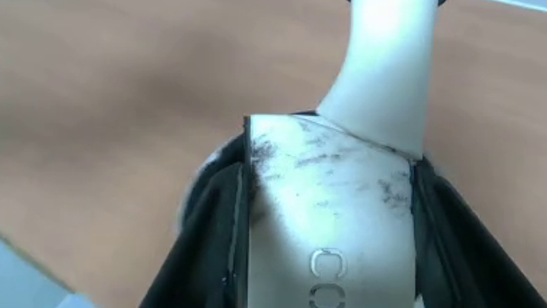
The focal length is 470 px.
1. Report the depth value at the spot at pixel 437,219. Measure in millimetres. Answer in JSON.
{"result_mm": 102}
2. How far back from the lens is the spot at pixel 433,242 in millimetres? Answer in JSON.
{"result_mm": 101}
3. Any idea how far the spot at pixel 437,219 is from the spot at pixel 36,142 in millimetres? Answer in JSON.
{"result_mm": 632}
